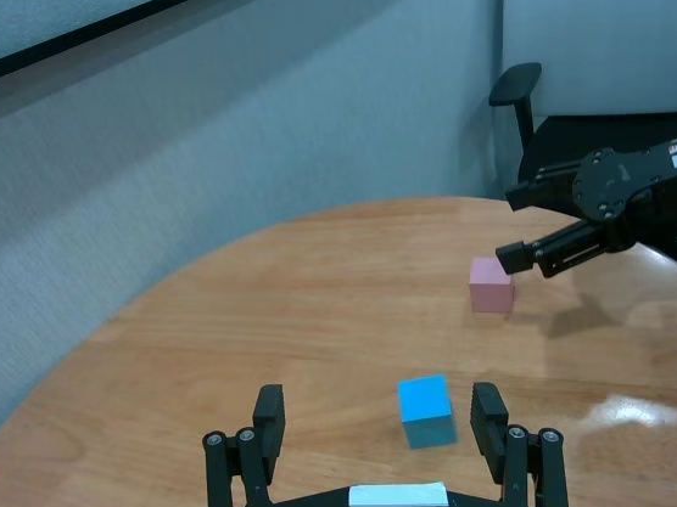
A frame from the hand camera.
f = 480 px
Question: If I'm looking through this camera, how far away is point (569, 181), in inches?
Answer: Looks like 13.2 in.

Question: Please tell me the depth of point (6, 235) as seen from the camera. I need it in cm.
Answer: Approximately 41.9 cm.

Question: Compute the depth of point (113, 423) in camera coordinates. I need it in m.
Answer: The camera is 0.381 m from point (113, 423).

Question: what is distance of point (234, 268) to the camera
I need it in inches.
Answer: Maybe 20.3 in.

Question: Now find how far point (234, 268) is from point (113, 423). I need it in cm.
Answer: 19.3 cm or so.

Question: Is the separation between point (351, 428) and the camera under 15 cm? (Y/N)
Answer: N

